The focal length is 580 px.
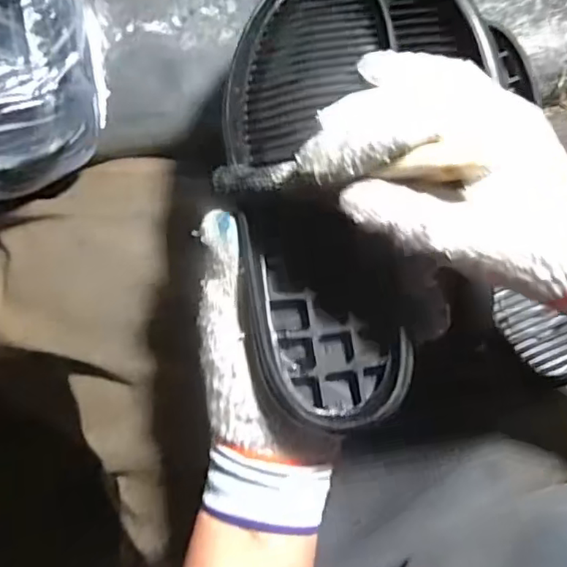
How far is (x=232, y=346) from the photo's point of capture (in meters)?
0.32

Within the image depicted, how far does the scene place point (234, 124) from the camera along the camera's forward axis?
0.34 meters

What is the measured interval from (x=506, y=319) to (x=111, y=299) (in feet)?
0.95

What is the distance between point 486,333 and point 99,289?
11.05 inches

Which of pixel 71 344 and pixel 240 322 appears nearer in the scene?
pixel 240 322

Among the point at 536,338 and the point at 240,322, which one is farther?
the point at 536,338

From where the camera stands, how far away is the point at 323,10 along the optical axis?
1.166 ft

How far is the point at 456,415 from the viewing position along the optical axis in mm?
431

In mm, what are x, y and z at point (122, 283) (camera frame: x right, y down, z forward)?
(-109, -2, 434)

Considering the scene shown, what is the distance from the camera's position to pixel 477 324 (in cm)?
42.8

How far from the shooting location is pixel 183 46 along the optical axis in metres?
0.46

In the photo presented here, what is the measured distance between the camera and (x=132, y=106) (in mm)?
449

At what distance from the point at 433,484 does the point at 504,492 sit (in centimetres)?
6.3

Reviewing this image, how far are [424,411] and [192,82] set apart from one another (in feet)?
1.02

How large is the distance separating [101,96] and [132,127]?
2.9 centimetres

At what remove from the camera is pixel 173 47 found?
45.7 cm

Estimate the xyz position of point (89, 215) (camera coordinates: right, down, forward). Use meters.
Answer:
(-0.136, -0.051, 0.446)

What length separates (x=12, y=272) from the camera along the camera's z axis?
45.6cm

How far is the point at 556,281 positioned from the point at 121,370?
0.29m

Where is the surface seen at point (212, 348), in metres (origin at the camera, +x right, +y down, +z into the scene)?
(-0.034, 0.033, 0.318)
